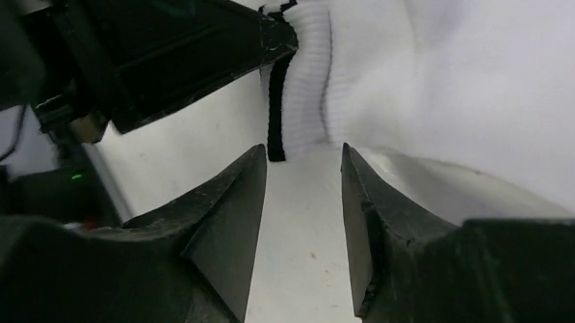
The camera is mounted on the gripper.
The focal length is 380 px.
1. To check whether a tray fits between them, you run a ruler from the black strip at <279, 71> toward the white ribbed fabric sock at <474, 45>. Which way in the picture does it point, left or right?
right
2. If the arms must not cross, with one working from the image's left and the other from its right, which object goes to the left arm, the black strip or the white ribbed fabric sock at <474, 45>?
the black strip
